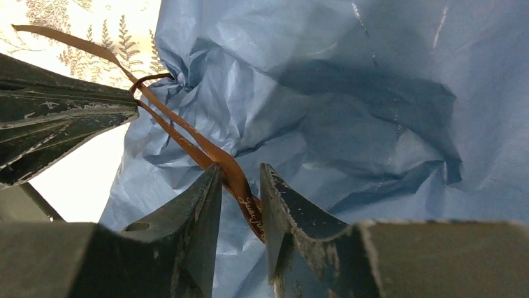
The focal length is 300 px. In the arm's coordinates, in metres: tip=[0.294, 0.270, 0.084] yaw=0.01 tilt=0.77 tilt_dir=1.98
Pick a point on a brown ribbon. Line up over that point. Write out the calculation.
Brown ribbon: pixel (213, 156)
Spot straight below the gripper: (240, 170)
Offset right in the picture ≈ -0.015 m
Offset up in the picture ≈ 0.006 m
Picture right, in the arm's axes = (cos(yaw), sin(yaw)) = (cos(0.01), sin(0.01)) = (1.000, 0.010)
Picture up, in the arm's axes = (-sin(yaw), cos(yaw)) = (-0.010, 1.000)
Move = offset right × picture right + offset up × picture up = -0.015 × (1.000, 0.010) + 0.006 × (-0.010, 1.000) = (-0.015, 0.006) m
New position = tip + move = (0.294, 0.270) + (-0.015, 0.006) = (0.279, 0.276) m
Distance to move = √((-0.015)² + 0.006²) = 0.016 m
Lined up before moving (within 0.02 m)? 0.016 < 0.02, so yes
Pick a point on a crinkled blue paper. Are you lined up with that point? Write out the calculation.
Crinkled blue paper: pixel (351, 65)
Spot straight below the gripper: (240, 170)
Offset right in the picture ≈ 0.049 m
Offset up in the picture ≈ 0.049 m
Picture right, in the arm's axes = (cos(yaw), sin(yaw)) = (cos(0.01), sin(0.01)) = (1.000, 0.010)
Picture up, in the arm's axes = (-sin(yaw), cos(yaw)) = (-0.010, 1.000)
Move = offset right × picture right + offset up × picture up = 0.049 × (1.000, 0.010) + 0.049 × (-0.010, 1.000) = (0.049, 0.049) m
New position = tip + move = (0.294, 0.270) + (0.049, 0.049) = (0.343, 0.319) m
Distance to move = √(0.049² + 0.049²) = 0.069 m
Lined up (within 0.02 m)? 0.069 ≥ 0.02, so no
